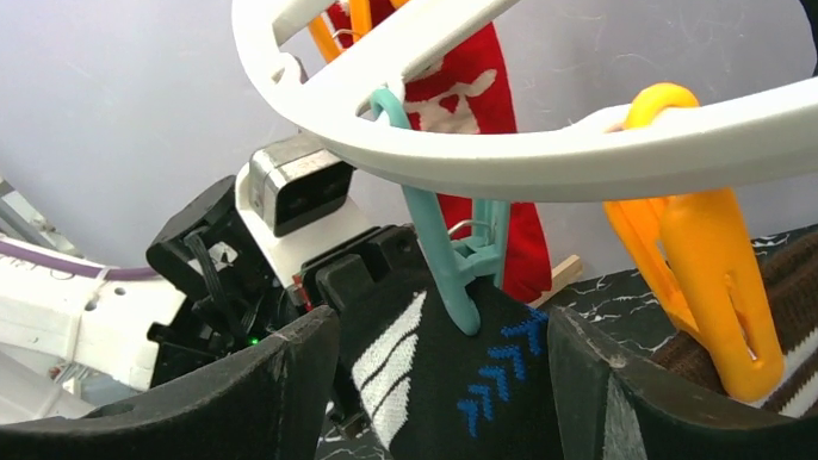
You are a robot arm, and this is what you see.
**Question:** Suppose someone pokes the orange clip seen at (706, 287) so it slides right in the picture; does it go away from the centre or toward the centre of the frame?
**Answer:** Away from the centre

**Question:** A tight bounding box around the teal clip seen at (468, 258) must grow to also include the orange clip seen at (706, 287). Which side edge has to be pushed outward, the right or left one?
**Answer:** Right

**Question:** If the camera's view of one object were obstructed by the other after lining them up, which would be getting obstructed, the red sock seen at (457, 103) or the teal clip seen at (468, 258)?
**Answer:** The red sock

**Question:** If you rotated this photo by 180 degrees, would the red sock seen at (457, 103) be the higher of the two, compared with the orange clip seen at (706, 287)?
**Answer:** No

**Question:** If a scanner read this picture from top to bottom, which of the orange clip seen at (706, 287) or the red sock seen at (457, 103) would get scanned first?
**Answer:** The red sock

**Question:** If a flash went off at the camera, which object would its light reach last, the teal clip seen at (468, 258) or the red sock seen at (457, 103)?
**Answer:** The red sock

